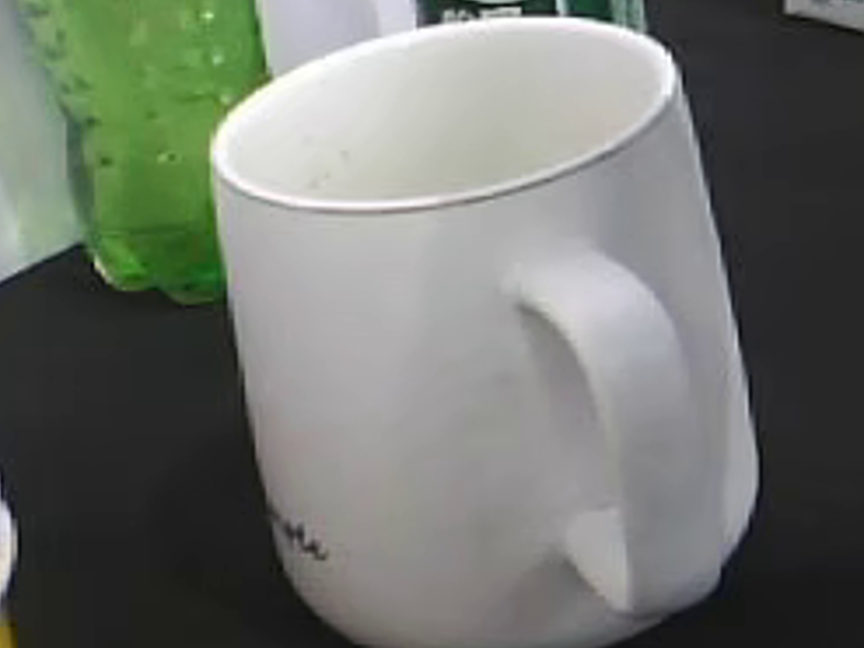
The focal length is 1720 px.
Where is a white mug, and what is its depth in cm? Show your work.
Location: (466, 387)
Edges: (246, 388), (728, 302)
Size in pixels = √((728 - 246)² + (388 - 302)²) = 490 px
Real size ≈ 8.2 cm
Depth = focal length · real size / size in pixels = 1720 · 8.2 / 490 = 28.8 cm
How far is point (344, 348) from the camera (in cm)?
26.9
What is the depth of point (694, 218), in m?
0.281
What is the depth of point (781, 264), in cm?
40.4
